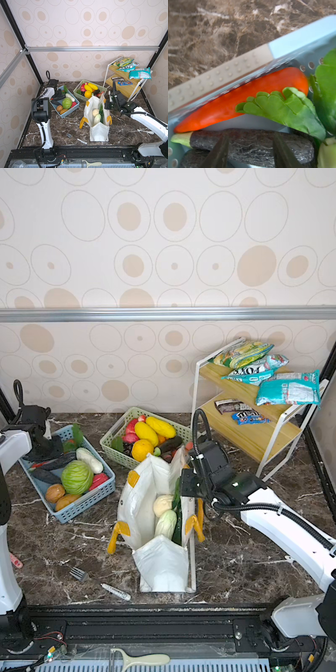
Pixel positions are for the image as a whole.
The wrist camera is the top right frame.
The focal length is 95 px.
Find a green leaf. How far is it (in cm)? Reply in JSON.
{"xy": [284, 109], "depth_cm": 9.4}
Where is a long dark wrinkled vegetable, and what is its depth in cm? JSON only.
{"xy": [251, 140], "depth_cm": 11.1}
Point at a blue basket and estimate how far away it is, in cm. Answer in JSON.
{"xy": [307, 38], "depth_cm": 6.4}
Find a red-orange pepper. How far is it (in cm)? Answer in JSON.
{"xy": [240, 95], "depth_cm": 11.2}
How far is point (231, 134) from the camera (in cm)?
11.9
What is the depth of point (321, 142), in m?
0.097
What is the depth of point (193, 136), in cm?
12.0
